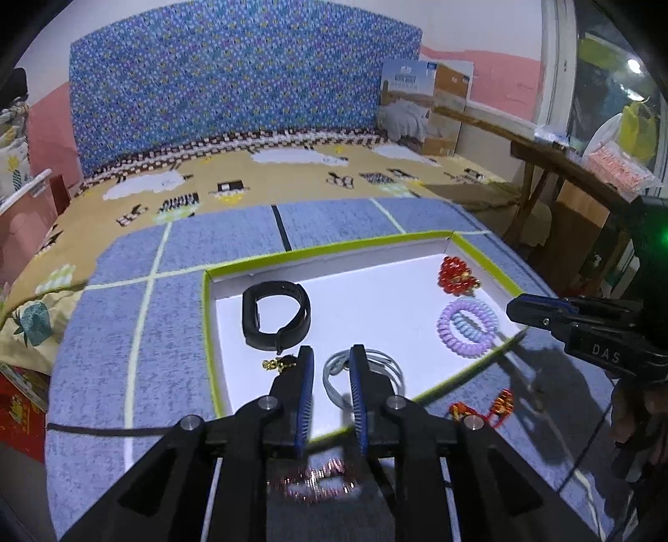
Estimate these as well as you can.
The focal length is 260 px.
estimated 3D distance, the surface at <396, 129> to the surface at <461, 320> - 132.9 cm.
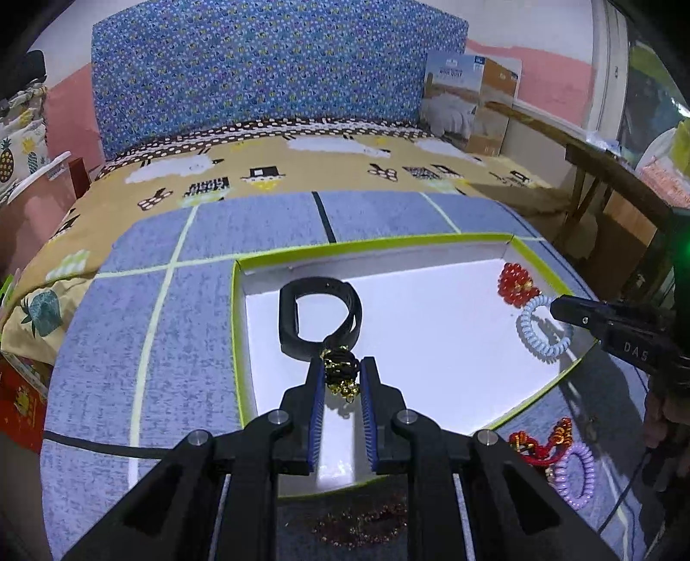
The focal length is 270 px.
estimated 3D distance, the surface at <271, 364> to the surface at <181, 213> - 24.9 cm.
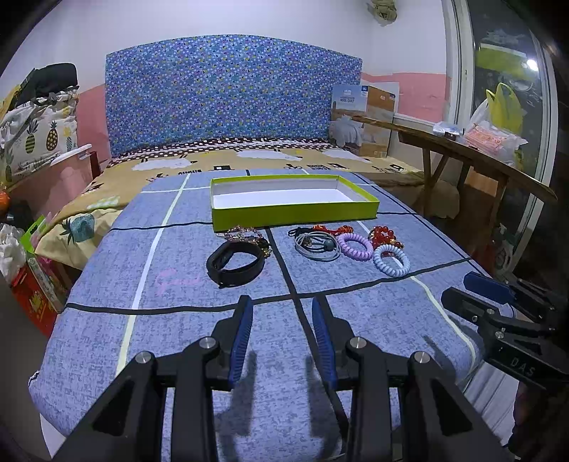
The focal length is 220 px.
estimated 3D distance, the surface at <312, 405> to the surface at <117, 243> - 30.0 cm.
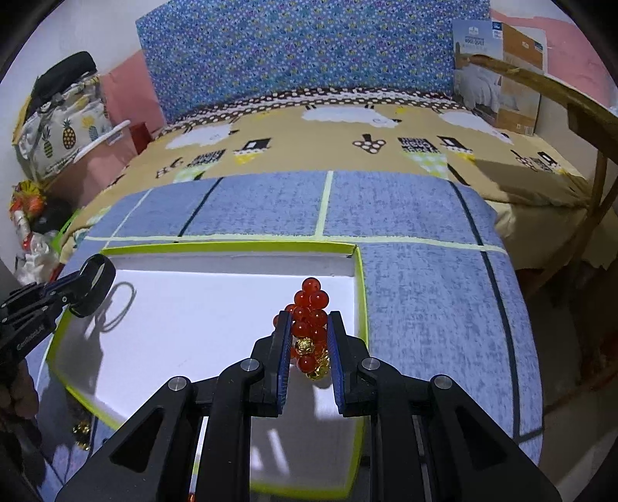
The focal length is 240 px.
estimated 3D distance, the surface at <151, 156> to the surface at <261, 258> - 86.5 cm.
